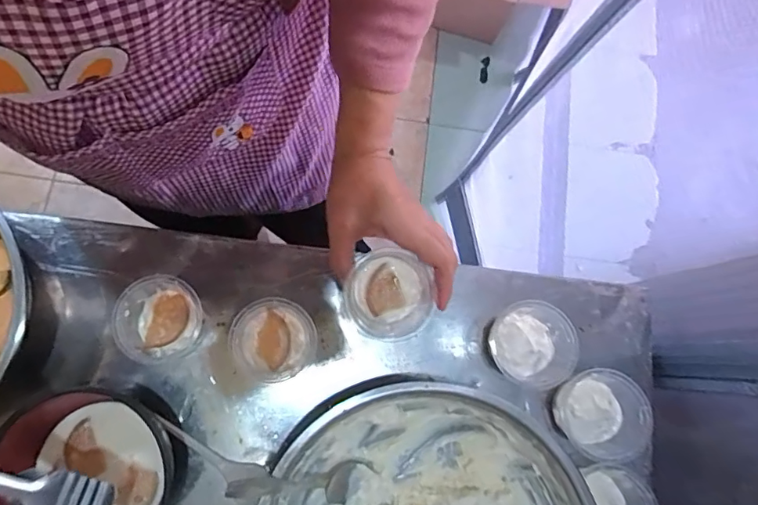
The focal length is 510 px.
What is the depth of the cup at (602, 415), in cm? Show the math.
Edges: (552, 413), (652, 413)
Real size ≈ 8.9 cm
Apparent size = 652 - 552 = 100 px
Distance from the camera = focal length · real size / apparent size = 510 · 8.9 / 100 = 45.4 cm
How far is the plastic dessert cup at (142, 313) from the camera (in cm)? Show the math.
Edges: (111, 320), (204, 319)
Real size ≈ 8.4 cm
Apparent size = √((204 - 111)² + (320 - 319)²) = 93 px
Distance from the camera = focal length · real size / apparent size = 510 · 8.4 / 93 = 46.1 cm
